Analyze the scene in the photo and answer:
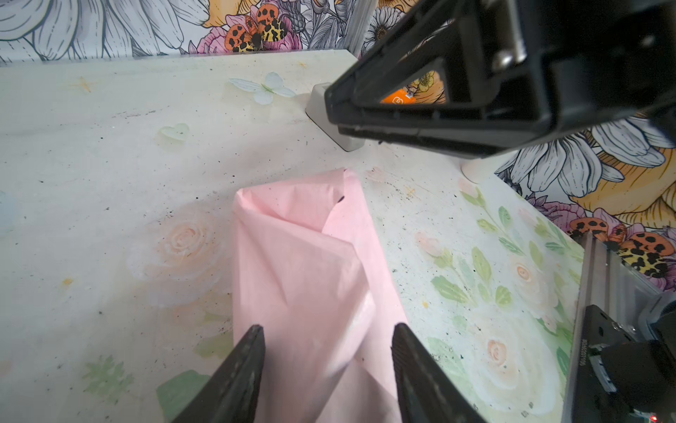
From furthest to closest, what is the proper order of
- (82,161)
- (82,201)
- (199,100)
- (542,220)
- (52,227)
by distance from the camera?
(542,220), (199,100), (82,161), (82,201), (52,227)

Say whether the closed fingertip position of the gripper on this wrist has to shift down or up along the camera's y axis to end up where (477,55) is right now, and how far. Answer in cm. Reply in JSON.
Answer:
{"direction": "up", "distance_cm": 10.2}

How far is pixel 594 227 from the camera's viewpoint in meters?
0.499

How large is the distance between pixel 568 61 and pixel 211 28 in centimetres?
56.5

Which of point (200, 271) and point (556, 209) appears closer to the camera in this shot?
point (200, 271)

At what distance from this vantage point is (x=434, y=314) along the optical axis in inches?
11.13

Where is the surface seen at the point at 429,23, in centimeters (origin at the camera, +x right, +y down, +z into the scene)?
(4.1, -6.9, 9.7)

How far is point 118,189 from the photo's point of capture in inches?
10.00

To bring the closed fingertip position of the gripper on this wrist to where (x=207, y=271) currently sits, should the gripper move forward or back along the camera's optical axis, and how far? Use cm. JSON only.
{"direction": "forward", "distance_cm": 14.0}

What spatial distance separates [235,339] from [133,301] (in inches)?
6.16

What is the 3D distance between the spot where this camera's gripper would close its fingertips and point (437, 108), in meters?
0.097

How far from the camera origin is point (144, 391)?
0.175 meters

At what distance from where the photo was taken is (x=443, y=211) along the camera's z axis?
15.63 inches

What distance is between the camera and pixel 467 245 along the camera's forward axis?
0.368 m

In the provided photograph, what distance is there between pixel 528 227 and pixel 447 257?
0.235 meters

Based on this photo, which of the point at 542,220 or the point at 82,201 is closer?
the point at 82,201

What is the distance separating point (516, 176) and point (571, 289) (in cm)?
26.4

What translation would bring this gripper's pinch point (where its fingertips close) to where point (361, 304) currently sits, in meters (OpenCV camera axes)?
(0.014, -0.012, 0.004)

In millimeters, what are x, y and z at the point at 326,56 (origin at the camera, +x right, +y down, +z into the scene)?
(-9, -349, 607)

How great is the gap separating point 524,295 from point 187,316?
433mm

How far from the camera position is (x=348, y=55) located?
25.75 inches

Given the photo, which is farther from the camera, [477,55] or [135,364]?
[135,364]

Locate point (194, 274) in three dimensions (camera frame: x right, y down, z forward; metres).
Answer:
(-0.130, 0.064, 0.229)

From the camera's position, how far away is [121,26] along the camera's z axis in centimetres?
37.7

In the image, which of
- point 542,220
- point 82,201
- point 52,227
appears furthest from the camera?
point 542,220

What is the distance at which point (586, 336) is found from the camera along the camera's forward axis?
0.330 metres

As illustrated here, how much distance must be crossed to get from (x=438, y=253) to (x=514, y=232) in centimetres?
19.7
